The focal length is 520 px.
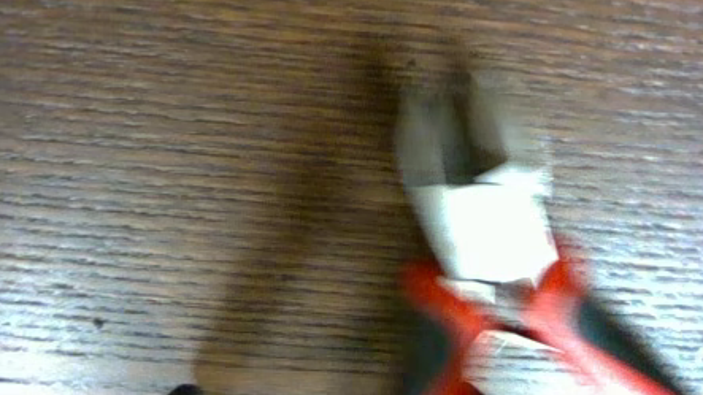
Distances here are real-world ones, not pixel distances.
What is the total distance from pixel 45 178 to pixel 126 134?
0.052ft

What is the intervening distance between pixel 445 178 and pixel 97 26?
2.12 inches

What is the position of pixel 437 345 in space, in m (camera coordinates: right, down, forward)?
(0.014, 0.024, 0.082)

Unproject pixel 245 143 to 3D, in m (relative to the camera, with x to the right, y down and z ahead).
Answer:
(-0.016, -0.008, 0.079)

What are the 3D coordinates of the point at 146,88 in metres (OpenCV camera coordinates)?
(-0.030, -0.016, 0.075)

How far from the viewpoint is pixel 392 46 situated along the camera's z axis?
73mm

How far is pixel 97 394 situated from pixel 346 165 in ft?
0.219

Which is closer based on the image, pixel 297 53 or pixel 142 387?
pixel 297 53

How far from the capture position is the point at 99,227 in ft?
0.272

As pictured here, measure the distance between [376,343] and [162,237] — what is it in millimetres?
42

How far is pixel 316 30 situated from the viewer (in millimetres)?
73

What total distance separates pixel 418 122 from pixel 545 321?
0.037m

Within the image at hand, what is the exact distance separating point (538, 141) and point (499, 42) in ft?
0.053

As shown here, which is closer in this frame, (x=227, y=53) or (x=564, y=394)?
(x=227, y=53)

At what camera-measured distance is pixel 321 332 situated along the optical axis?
9.1cm

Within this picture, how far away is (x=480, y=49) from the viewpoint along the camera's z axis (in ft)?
0.242

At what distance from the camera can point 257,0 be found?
71mm

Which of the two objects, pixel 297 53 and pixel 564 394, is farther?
pixel 564 394

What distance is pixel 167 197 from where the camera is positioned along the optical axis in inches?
3.19

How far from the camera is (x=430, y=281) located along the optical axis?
3.23 inches

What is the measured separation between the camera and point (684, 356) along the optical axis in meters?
0.094
